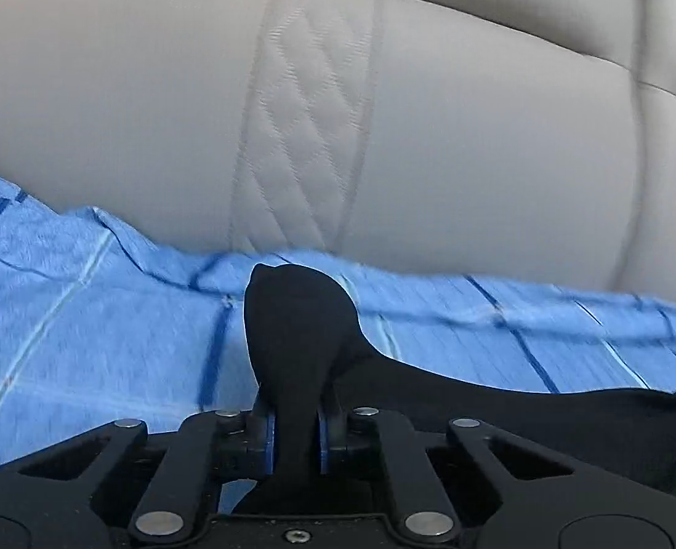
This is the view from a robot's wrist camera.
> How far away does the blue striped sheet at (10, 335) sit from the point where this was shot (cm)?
20.5 centimetres
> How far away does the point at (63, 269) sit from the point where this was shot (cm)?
26.9 centimetres
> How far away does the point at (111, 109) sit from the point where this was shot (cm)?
29.1 centimetres
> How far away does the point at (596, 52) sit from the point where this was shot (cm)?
34.9 centimetres
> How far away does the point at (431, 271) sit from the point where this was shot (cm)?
34.5 centimetres
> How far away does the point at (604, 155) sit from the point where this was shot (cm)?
35.2 centimetres
